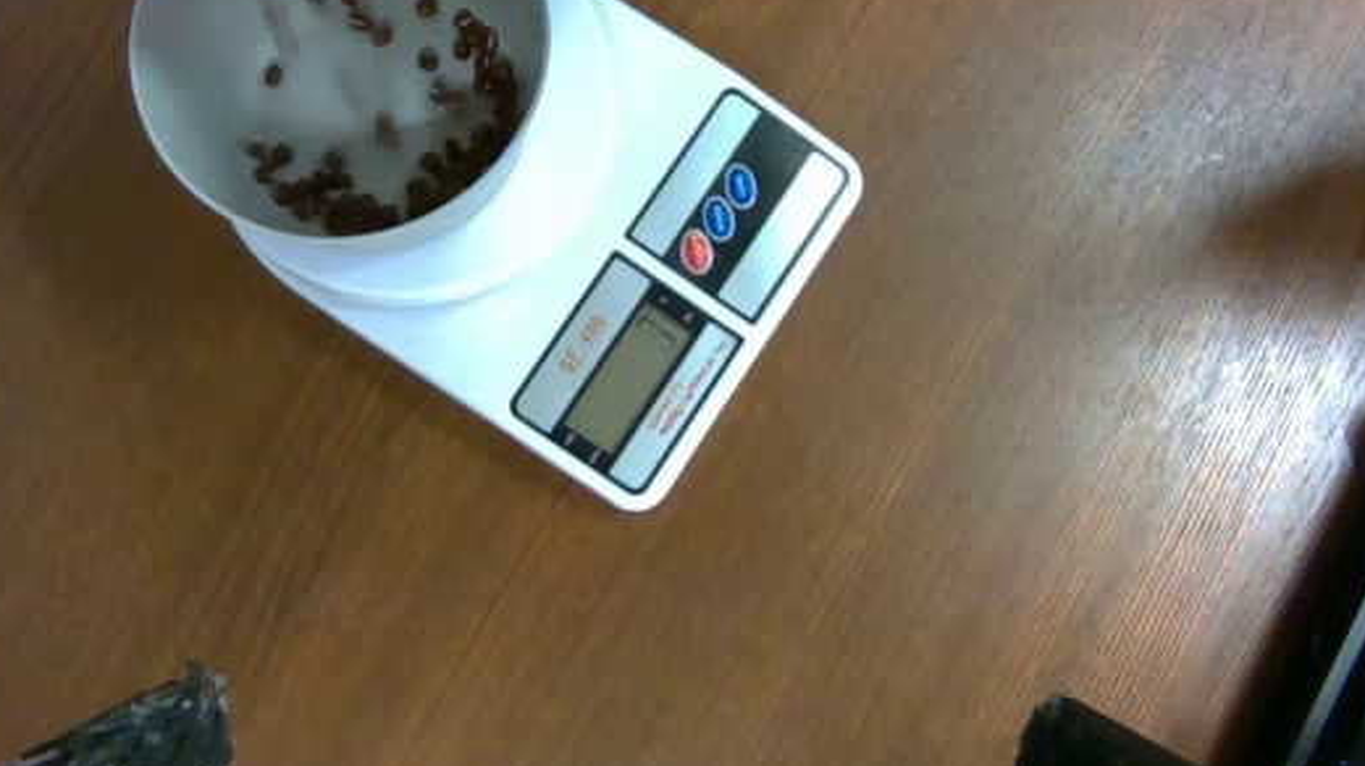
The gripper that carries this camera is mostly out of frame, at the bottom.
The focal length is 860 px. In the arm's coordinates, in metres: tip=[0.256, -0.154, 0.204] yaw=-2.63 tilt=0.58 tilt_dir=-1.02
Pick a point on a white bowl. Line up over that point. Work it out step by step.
White bowl: pixel (206, 43)
Spot straight below the gripper: (649, 605)
Offset right in the image ≈ -0.138 m
Offset up in the image ≈ 0.175 m
Image right, in the arm's axes = (cos(yaw), sin(yaw)) = (cos(-2.63), sin(-2.63)) = (-0.872, -0.490)
Image up, in the arm's axes = (-sin(yaw), cos(yaw)) = (0.490, -0.872)
Move = offset right × image right + offset up × image up = -0.138 × (-0.872, -0.490) + 0.175 × (0.490, -0.872) = (0.206, -0.085) m
New position = tip + move = (0.256, -0.154) + (0.206, -0.085) = (0.462, -0.239) m
Distance to move = √(0.206² + (-0.085)²) = 0.223 m
Lined up before moving (within 0.02 m)? 0.223 ≥ 0.02, so no
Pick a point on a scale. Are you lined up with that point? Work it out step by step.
Scale: pixel (626, 268)
Spot straight below the gripper: (649, 605)
Offset right in the image ≈ -0.009 m
Offset up in the image ≈ 0.117 m
Image right, in the arm's axes = (cos(yaw), sin(yaw)) = (cos(-2.63), sin(-2.63)) = (-0.872, -0.490)
Image up, in the arm's axes = (-sin(yaw), cos(yaw)) = (0.490, -0.872)
Move = offset right × image right + offset up × image up = -0.009 × (-0.872, -0.490) + 0.117 × (0.490, -0.872) = (0.065, -0.098) m
New position = tip + move = (0.256, -0.154) + (0.065, -0.098) = (0.321, -0.252) m
Distance to move = √(0.065² + (-0.098)²) = 0.118 m
Lined up (within 0.02 m)? 0.118 ≥ 0.02, so no
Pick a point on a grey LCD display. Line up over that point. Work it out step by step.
Grey LCD display: pixel (654, 339)
Spot straight below the gripper: (649, 605)
Offset right in the image ≈ 0.002 m
Offset up in the image ≈ 0.093 m
Image right, in the arm's axes = (cos(yaw), sin(yaw)) = (cos(-2.63), sin(-2.63)) = (-0.872, -0.490)
Image up, in the arm's axes = (-sin(yaw), cos(yaw)) = (0.490, -0.872)
Move = offset right × image right + offset up × image up = 0.002 × (-0.872, -0.490) + 0.093 × (0.490, -0.872) = (0.044, -0.082) m
New position = tip + move = (0.256, -0.154) + (0.044, -0.082) = (0.300, -0.236) m
Distance to move = √(0.044² + (-0.082)²) = 0.093 m
Lined up before moving (within 0.02 m)? 0.093 ≥ 0.02, so no
